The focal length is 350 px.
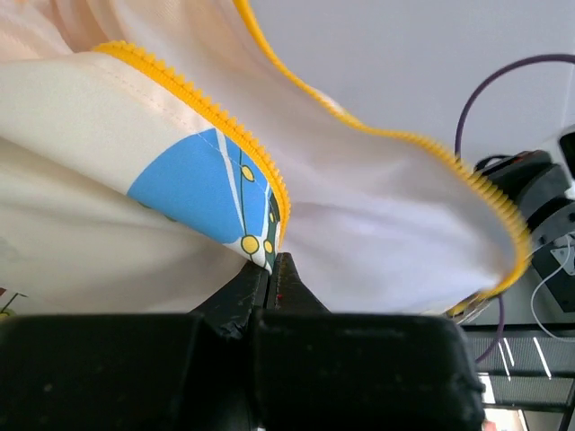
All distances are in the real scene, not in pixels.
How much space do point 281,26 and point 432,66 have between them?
0.281m

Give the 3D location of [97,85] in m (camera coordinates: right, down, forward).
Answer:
(-0.058, -0.040, 0.106)

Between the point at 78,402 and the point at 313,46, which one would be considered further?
the point at 313,46

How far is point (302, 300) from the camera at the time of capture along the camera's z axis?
3.56 inches

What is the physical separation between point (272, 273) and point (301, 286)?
1.9cm

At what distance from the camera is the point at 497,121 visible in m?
0.652

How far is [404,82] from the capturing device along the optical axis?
25.68 inches

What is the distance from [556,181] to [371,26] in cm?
47.5

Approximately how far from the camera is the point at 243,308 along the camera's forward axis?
85 mm

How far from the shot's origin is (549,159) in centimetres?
25.0

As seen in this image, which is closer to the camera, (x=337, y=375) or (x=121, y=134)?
(x=337, y=375)

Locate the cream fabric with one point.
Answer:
(109, 224)

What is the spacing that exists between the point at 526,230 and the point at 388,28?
491mm

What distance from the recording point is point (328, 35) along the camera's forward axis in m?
0.629

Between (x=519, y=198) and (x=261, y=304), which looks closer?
(x=261, y=304)

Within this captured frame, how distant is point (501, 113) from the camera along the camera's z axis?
0.641m

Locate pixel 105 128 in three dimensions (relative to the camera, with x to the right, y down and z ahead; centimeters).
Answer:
(-5.5, -2.7, 10.5)

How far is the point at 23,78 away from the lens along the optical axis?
0.321ft
